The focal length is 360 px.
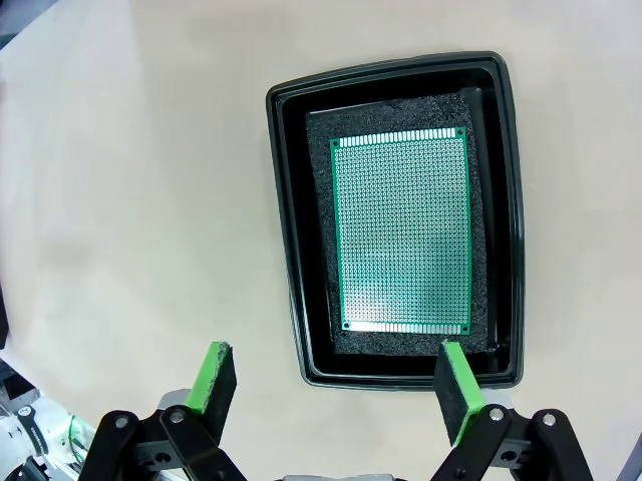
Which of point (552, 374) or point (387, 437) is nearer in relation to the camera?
point (552, 374)

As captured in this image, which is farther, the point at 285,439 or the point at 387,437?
the point at 285,439

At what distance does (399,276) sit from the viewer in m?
0.217

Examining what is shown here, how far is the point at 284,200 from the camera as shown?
0.704ft

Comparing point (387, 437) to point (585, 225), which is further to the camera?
point (387, 437)

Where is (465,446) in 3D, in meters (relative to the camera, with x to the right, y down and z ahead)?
(0.035, 0.049, 0.075)

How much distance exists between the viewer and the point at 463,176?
19.7cm

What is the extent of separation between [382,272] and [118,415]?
6.66 inches

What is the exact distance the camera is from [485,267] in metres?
0.198

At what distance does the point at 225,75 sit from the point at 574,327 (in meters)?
0.306

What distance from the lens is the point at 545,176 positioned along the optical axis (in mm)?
188

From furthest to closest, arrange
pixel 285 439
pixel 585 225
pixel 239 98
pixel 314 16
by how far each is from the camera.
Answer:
pixel 285 439 → pixel 239 98 → pixel 314 16 → pixel 585 225

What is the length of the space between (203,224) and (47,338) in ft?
1.176

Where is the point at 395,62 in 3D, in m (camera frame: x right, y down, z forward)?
(0.042, -0.107, 0.186)

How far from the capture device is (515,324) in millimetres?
188

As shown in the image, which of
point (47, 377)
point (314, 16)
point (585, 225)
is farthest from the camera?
point (47, 377)

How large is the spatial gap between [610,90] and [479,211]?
128mm

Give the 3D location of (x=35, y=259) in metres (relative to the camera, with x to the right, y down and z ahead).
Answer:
(-0.390, 0.015, 0.380)

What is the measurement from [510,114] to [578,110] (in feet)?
0.195

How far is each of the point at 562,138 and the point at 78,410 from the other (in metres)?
0.630

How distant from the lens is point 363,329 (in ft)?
0.753

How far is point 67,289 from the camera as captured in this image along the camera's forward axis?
1.173 ft

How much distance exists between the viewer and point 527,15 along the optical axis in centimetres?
17.2
